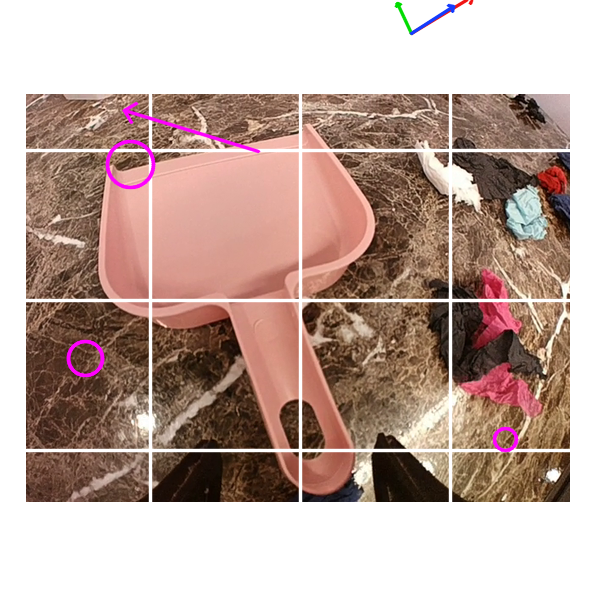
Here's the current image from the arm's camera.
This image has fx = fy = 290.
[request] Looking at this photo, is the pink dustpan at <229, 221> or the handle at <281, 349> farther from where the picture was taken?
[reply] the pink dustpan
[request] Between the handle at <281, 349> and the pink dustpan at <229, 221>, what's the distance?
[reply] about 9cm
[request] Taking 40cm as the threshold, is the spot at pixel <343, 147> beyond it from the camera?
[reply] nope
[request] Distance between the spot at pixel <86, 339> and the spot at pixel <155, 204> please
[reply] about 9cm
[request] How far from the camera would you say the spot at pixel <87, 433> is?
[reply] about 12cm
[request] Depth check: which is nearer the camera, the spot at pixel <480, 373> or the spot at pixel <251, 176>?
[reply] the spot at pixel <480, 373>
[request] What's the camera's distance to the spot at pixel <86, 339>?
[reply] about 13cm
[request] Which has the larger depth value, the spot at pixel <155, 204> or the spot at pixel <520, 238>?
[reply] the spot at pixel <520, 238>
